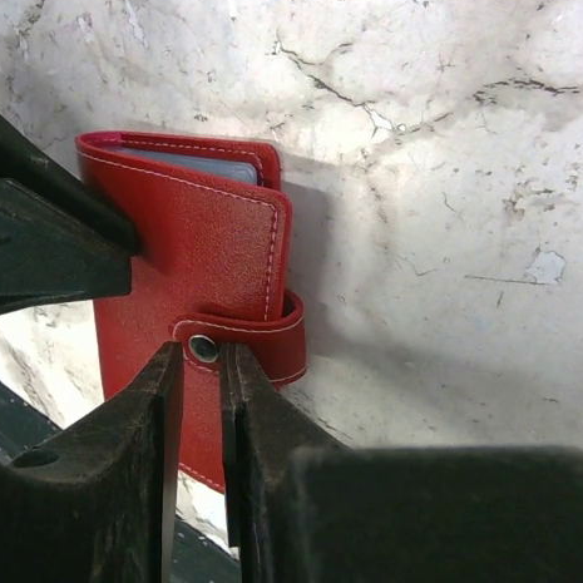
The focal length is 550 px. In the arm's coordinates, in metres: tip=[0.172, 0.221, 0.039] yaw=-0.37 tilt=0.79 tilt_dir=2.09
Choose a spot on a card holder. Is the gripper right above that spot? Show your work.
Card holder: at (192, 187)
Going straight down, the gripper lands at: (218, 343)
Offset right in the picture: about -0.010 m
Offset up in the picture: about 0.043 m
Picture right, in the arm's axes = (cos(yaw), sin(yaw)) = (cos(-0.37), sin(-0.37)) = (0.932, -0.362)
Picture up, in the arm's axes = (-sin(yaw), cos(yaw)) = (0.362, 0.932)
Move = offset right * picture right + offset up * picture up = -0.010 * (0.932, -0.362) + 0.043 * (0.362, 0.932) = (0.006, 0.044) m
Target = tip + move = (0.172, 0.221) + (0.006, 0.044) = (0.178, 0.265) m
Distance to move = sqrt(0.006^2 + 0.044^2) = 0.044 m
Lined up (within 0.02 m)? 0.044 >= 0.02, so no
